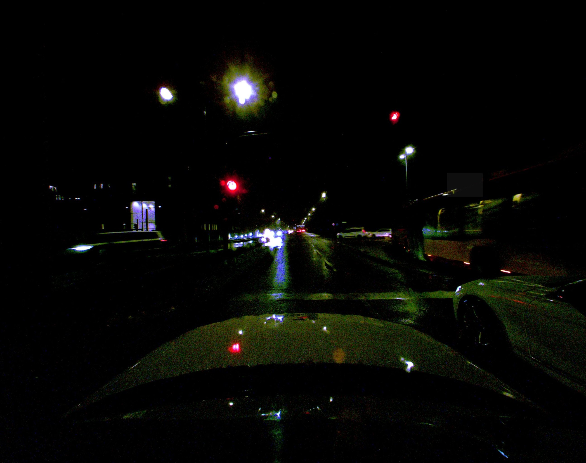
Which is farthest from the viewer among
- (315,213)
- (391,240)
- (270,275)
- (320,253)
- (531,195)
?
(315,213)

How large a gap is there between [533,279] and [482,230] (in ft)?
14.7

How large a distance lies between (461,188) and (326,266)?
5443 mm

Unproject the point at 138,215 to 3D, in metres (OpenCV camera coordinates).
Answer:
(-20.24, -1.85, 28.02)

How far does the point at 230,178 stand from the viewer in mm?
8920

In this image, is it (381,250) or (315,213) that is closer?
(381,250)

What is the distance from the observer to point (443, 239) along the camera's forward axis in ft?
26.0

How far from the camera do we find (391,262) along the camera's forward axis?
33.5 feet

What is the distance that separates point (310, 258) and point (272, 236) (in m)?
38.6

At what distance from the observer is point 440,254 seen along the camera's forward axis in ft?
26.7

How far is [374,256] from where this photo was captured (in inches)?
490

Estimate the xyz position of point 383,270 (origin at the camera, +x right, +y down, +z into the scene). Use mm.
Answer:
(3280, 1485, 8282)

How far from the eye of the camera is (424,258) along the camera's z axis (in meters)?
9.42

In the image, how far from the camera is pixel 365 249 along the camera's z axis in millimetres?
16294

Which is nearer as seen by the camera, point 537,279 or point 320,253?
point 537,279

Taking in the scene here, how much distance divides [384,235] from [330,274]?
30099 mm

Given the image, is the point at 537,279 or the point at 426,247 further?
the point at 426,247

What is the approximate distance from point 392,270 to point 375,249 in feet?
28.4

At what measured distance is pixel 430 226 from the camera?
355 inches

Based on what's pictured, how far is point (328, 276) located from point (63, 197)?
6387 mm

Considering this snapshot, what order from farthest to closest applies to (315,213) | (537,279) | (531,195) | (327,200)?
1. (315,213)
2. (327,200)
3. (531,195)
4. (537,279)

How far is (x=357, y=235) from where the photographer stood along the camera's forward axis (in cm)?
3377

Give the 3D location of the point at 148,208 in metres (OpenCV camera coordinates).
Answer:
(-19.37, -2.82, 28.62)
